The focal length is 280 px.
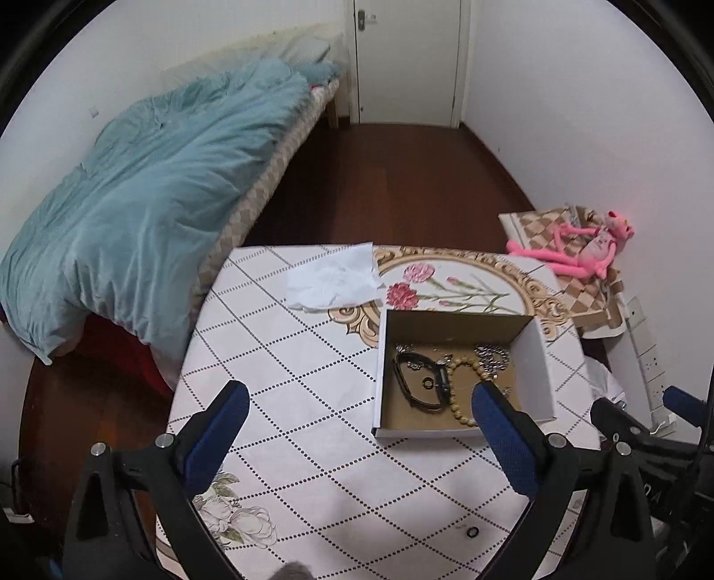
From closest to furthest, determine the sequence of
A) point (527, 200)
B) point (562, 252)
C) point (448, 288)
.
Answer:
point (448, 288) < point (562, 252) < point (527, 200)

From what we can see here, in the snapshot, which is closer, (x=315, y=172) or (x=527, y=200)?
(x=527, y=200)

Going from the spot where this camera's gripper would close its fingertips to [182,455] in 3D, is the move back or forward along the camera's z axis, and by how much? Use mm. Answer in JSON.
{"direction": "back", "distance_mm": 71}

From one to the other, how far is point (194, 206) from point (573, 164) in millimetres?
1265

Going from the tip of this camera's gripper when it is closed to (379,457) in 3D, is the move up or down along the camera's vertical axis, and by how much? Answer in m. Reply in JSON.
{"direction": "down", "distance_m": 0.128}

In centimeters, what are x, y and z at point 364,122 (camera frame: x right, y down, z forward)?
(5.0, -154.1, 196.7)

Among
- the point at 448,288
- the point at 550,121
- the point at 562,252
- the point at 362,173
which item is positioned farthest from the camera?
the point at 362,173

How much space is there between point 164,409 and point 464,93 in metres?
2.75

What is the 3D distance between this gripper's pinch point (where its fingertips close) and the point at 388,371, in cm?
18.7

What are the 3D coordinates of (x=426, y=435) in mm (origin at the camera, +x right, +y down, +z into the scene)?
(65, 127, 236)

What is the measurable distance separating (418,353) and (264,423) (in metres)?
0.20

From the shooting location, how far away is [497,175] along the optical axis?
1.46m

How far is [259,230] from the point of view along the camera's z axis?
1.16 metres

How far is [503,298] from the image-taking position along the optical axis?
0.37 metres

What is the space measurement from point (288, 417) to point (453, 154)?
1.90 m

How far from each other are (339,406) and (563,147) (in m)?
1.28

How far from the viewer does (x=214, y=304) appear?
37.3cm

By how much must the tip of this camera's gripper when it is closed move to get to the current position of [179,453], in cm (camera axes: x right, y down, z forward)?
(-5.3, 1.0, -7.1)

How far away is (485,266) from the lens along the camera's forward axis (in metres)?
0.40

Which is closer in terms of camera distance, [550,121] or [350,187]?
[550,121]

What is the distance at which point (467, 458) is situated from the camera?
0.808ft

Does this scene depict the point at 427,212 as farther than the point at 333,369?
Yes

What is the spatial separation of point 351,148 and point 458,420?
1.80 metres

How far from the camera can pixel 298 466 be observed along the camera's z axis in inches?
9.85

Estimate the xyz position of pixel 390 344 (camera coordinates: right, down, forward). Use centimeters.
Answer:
(3.8, 5.0, 32.7)

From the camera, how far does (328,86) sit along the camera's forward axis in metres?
1.25

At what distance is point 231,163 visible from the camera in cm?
45.7
